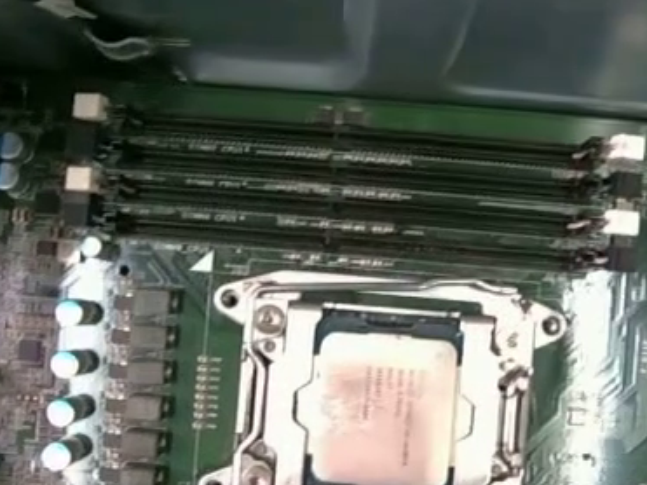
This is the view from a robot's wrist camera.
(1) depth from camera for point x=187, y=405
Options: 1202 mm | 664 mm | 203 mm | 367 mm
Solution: 203 mm
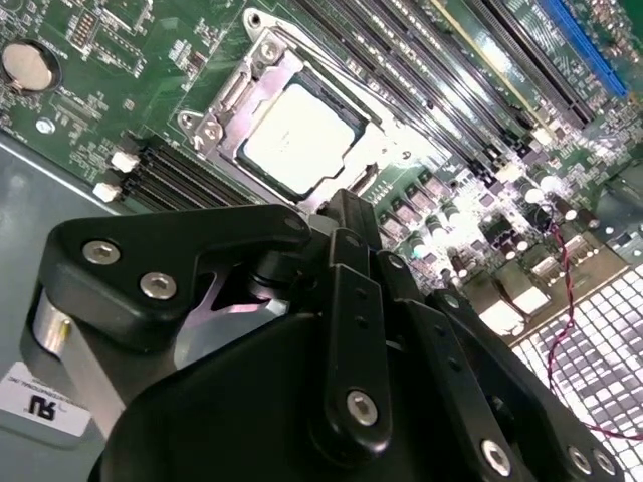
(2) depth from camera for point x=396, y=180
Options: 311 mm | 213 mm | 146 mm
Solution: 213 mm
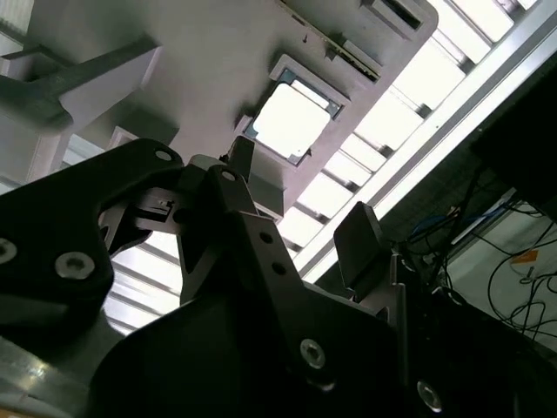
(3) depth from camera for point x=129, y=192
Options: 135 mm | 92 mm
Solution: 92 mm
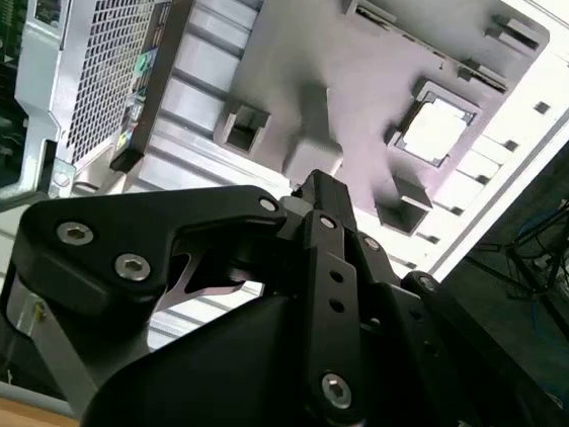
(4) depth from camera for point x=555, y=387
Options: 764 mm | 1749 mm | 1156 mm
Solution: 1749 mm
